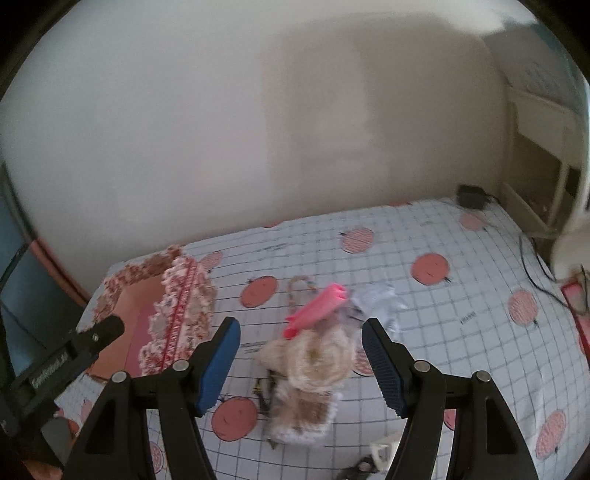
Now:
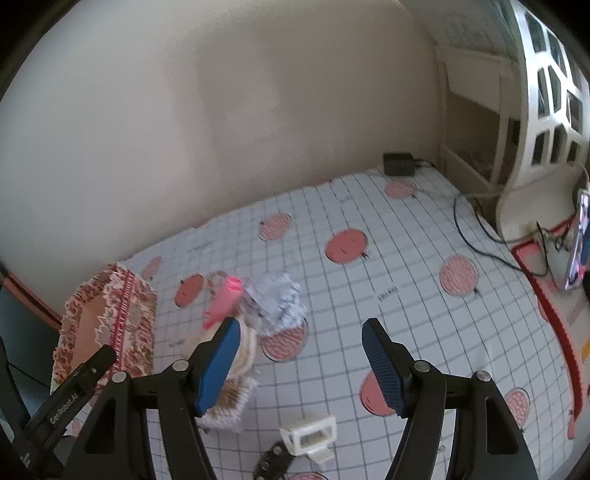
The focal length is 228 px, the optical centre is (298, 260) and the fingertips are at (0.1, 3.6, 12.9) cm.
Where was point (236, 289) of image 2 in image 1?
[340, 297]
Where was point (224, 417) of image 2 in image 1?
[312, 433]
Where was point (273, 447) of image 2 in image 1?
[359, 463]
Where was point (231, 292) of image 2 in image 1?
[333, 299]
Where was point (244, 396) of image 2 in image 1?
[333, 411]
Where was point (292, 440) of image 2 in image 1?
[380, 456]
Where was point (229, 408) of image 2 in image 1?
[317, 423]
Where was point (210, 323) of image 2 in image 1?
[293, 329]
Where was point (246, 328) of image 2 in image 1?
[346, 339]
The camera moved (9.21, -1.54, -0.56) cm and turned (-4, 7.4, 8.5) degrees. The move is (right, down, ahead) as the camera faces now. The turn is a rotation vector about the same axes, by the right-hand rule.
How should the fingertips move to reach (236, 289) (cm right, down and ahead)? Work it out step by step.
Match in image 1: (340, 297)
Lens distortion: small
With the camera's turn undone = (340, 297) rotated by (4, -7.4, -8.5) degrees = (314, 276)
Disparity in x = 314 - 236 = 78 px
Pixels from centre = 314 - 298 = 16 px
Depth = (focal length · move right - pixels from centre · move ahead) / disparity = (228 · 9.21 - 16 · (-0.56)) / 78 = (2099.88 - (-8.96)) / 78 = 2108.84 / 78 = 27.0 cm
Right of the camera ≈ -7.6 cm
Down from the camera ≈ 3.6 cm
From the fingertips = (right, down, depth) - fingertips = (-7.6, 3.6, 27.0) - (0.1, 3.6, 12.9) = (-7.7, 0.0, 14.1) cm
Would the fingertips close on that exact spot? no
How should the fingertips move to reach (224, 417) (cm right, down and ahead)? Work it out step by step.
Match in image 1: (312, 433)
Lens distortion: too large to triangulate
Estimated depth ≈ 19.2 cm
Right of the camera ≈ -7.9 cm
Down from the camera ≈ 16.8 cm
From the fingertips = (right, down, depth) - fingertips = (-7.9, 16.8, 19.2) - (0.1, 3.6, 12.9) = (-8.0, 13.2, 6.3) cm
Would the fingertips close on that exact spot? no
